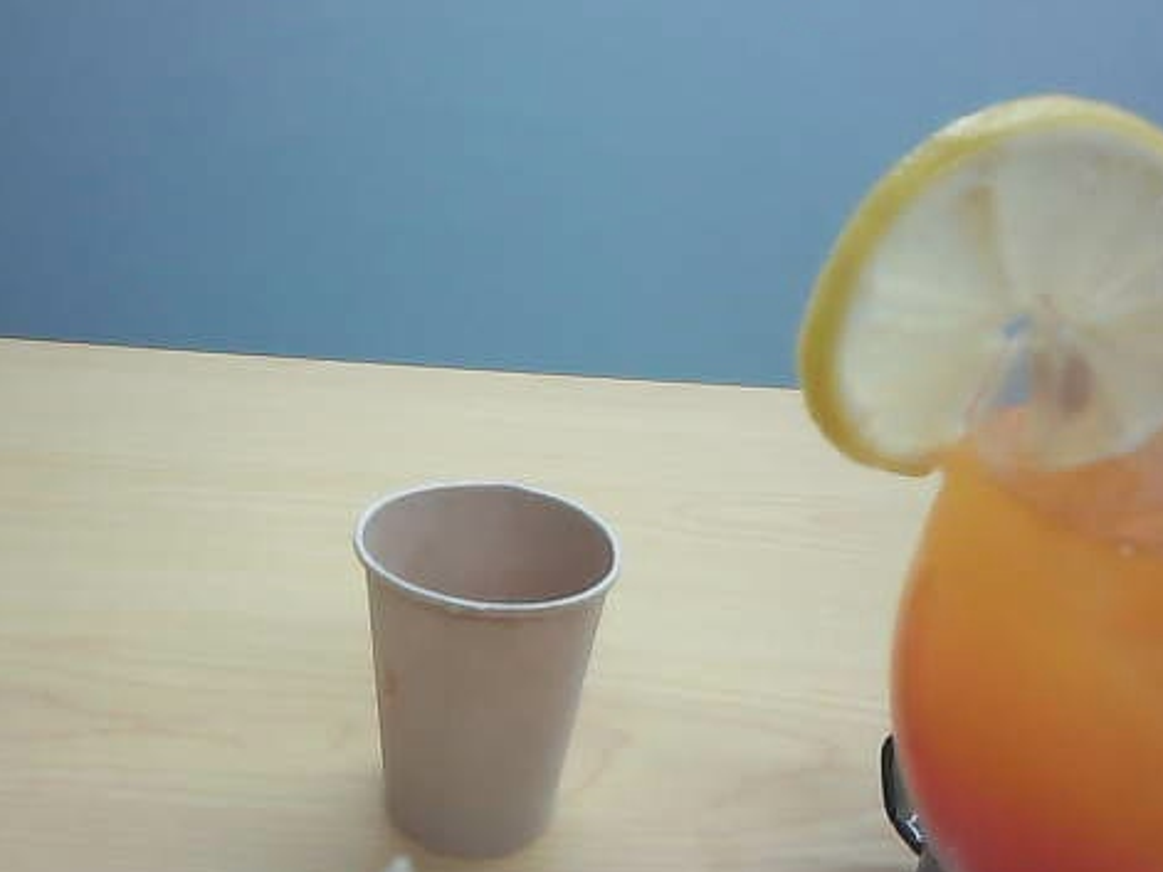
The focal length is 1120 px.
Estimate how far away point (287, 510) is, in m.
0.530
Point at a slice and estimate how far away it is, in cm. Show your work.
Position in the image: (1006, 277)
Edge pixels: (1006, 104), (1006, 408)
Span in the image = 408 - 104 = 304 px
Real span ≈ 4.0 cm
Depth = focal length × real span / span in the image = 1120 × 4.0 / 304 = 14.7 cm
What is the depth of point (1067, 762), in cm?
14.1
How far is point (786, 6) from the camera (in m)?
0.612
